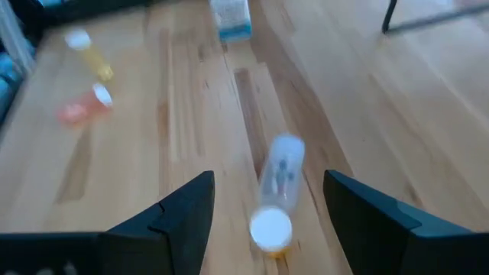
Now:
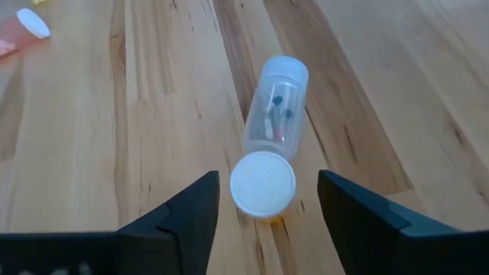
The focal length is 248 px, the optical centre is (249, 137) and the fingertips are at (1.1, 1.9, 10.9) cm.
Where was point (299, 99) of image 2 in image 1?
[298, 165]
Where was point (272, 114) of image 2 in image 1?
[278, 175]
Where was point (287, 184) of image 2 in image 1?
[286, 229]
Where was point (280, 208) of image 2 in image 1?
[283, 244]
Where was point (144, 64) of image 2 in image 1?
[182, 131]
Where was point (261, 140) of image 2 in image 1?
[270, 195]
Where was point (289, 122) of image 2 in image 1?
[291, 182]
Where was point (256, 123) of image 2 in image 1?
[267, 183]
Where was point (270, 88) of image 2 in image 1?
[278, 156]
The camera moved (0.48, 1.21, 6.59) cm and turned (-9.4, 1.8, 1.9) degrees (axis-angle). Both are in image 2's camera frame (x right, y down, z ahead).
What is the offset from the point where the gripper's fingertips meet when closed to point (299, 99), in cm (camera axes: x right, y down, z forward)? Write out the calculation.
Same point in image 1: (298, 165)
Lens distortion: small
With the camera's turn undone = (298, 165) rotated by (9.4, -1.8, -1.9) degrees = (290, 123)
Parallax in y = 123 - 99 = 24 px
Pixels from centre = 123 - 137 = -14 px
Depth = (focal length * move down - pixels from centre * move ahead) / parallax = (248 * 1.21 - (-14) * 6.59) / 24 = (300.08 - (-92.26)) / 24 = 392.34 / 24 = 16.3 cm
Right of the camera = (x - centre x) * depth / focal length = (299 - 249) * 16.3 / 248 = 3.3 cm
Down from the camera = (y - centre y) * depth / focal length = (99 - 137) * 16.3 / 248 = -2.5 cm
From the fingertips = (right, down, depth) - fingertips = (3.3, -2.5, 16.3) - (1.1, 1.9, 10.9) = (2.2, -4.4, 5.4) cm
Is that point where the fingertips would close? no
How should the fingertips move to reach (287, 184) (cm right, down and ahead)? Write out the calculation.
Same point in image 1: (286, 229)
Lens distortion: small
With the camera's turn undone = (286, 229) rotated by (9.4, -1.8, -1.9) degrees = (279, 184)
Parallax in x = 279 - 287 = -8 px, too small to triangulate
Depth: about 9.6 cm
Right of the camera = (x - centre x) * depth / focal length = (287 - 249) * 9.6 / 248 = 1.5 cm
Down from the camera = (y - centre y) * depth / focal length = (184 - 137) * 9.6 / 248 = 1.8 cm
From the fingertips = (right, down, depth) - fingertips = (1.5, 1.8, 9.6) - (1.1, 1.9, 10.9) = (0.4, -0.1, -1.3) cm
Is that point where the fingertips would close? yes
